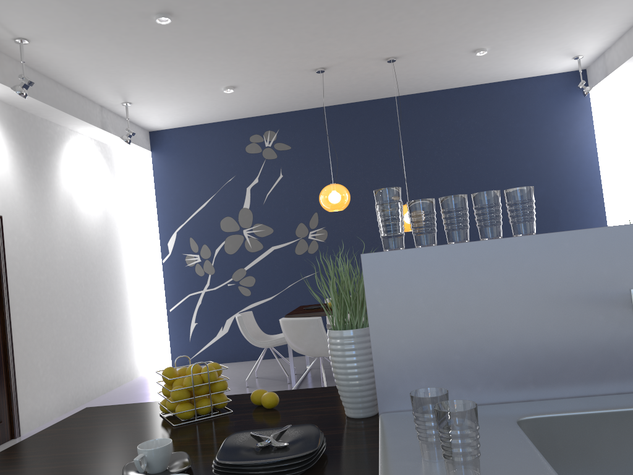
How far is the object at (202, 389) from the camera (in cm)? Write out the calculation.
Endpoints: (194, 389), (209, 389)
Actual span ≈ 4.8 cm
Apparent span = 209 - 194 = 15 px
Focal length ≈ 550 px
Depth = focal length × actual span / apparent span = 550 × 4.8 / 15 = 176.0 cm
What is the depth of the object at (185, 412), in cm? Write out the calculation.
Endpoints: (175, 411), (194, 411)
Actual span ≈ 6.0 cm
Apparent span = 194 - 175 = 19 px
Depth = focal length × actual span / apparent span = 550 × 6.0 / 19 = 173.7 cm
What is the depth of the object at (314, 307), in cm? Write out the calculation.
Endpoints: (304, 308), (322, 307)
Actual span ≈ 20.5 cm
Apparent span = √((322 - 304)² + (308 - 307)²) = 18 px
Depth = focal length × actual span / apparent span = 550 × 20.5 / 18 = 626.4 cm
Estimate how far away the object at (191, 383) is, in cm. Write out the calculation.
Endpoints: (182, 383), (203, 383)
Actual span ≈ 6.3 cm
Apparent span = 203 - 182 = 21 px
Depth = focal length × actual span / apparent span = 550 × 6.3 / 21 = 165.0 cm
